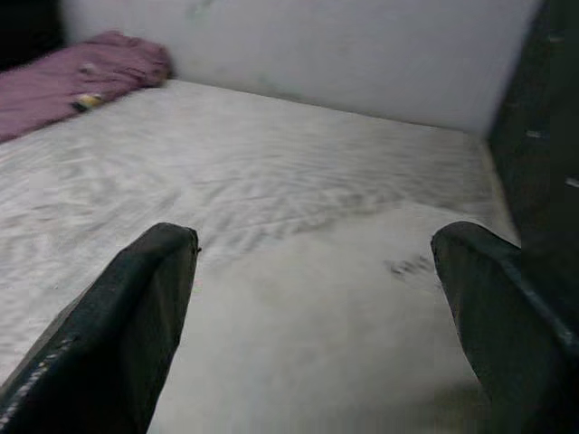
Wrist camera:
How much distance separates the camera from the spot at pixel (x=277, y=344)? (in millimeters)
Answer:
Roughly 324 millimeters.
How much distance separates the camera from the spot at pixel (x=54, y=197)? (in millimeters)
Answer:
Roughly 756 millimeters.
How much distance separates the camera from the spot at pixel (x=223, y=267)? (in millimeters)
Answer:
Roughly 438 millimeters.
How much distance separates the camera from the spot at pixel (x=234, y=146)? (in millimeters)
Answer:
Roughly 1017 millimeters.
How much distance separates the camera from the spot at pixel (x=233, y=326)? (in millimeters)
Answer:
Roughly 340 millimeters.
